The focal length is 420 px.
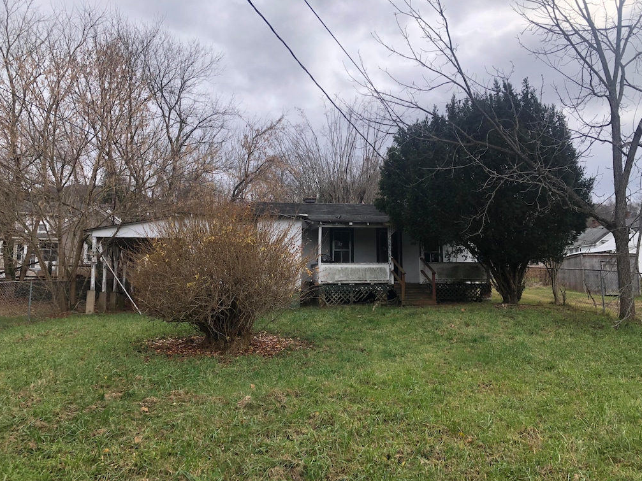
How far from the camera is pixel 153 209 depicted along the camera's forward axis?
14.1 meters

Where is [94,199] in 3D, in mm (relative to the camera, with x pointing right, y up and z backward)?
(-7329, 1323, -13481)

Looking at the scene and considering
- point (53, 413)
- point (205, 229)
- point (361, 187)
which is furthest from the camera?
point (361, 187)

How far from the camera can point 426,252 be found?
17.1 m

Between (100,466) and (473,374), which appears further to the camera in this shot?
(473,374)

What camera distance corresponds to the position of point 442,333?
8820mm

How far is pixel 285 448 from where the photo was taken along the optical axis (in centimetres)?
366

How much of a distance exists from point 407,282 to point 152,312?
434 inches

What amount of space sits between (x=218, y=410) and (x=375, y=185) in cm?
2522

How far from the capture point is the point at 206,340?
7631 mm

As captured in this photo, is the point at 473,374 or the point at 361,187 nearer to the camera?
the point at 473,374

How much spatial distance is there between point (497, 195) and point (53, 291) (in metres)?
13.7

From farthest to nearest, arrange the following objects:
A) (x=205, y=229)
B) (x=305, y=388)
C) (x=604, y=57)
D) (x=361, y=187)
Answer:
(x=361, y=187)
(x=604, y=57)
(x=205, y=229)
(x=305, y=388)

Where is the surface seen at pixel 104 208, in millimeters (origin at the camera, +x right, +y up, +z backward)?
(-7763, 1147, -14951)

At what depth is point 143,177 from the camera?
14.5 metres

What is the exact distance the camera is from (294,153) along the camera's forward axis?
3005 centimetres

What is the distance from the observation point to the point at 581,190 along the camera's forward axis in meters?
12.6

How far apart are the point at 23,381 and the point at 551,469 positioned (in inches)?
238

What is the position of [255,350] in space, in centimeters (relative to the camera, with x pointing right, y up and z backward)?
(-116, -197, -743)

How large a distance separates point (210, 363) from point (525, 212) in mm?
9729

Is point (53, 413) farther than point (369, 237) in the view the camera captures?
No

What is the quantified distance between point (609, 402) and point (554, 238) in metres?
8.54

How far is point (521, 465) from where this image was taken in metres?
3.39
